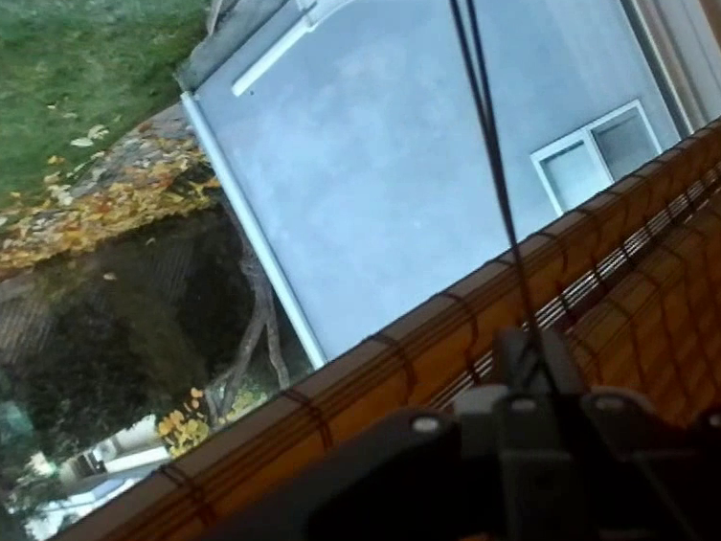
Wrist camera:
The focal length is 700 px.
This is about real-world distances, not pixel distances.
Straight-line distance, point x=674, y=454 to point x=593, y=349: 26.7 cm.
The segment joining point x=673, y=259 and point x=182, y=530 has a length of 39.2 cm.
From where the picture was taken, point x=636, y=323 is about 39.9 cm away.
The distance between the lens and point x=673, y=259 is 46.8 cm.
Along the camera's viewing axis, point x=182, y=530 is 18.6 cm out.
